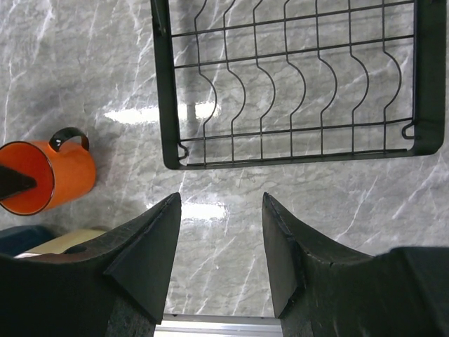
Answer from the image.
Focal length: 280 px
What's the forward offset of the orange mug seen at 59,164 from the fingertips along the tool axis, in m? around 0.127 meters
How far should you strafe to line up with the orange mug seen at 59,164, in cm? left by 19.7 centimeters
